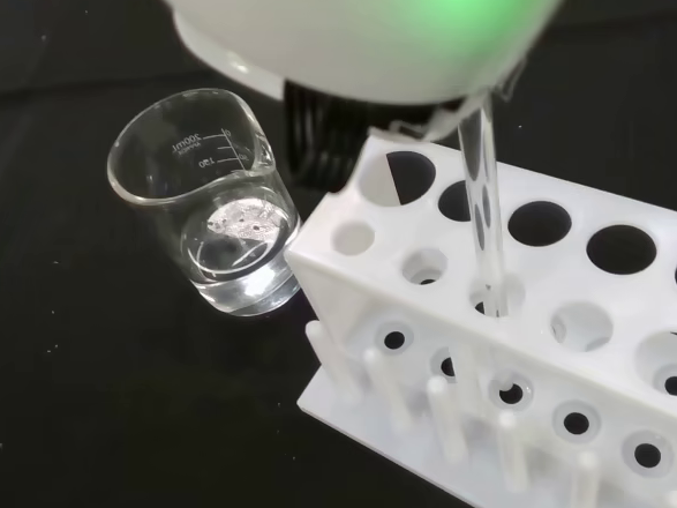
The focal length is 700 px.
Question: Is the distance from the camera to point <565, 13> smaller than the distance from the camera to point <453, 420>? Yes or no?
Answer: no

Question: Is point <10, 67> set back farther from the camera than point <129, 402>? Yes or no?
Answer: yes

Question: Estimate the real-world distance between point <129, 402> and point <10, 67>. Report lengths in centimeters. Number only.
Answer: 33.4

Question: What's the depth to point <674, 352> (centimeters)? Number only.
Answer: 28.3

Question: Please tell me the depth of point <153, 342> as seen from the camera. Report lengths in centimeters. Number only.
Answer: 37.2

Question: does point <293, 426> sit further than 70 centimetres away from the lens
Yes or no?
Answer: no

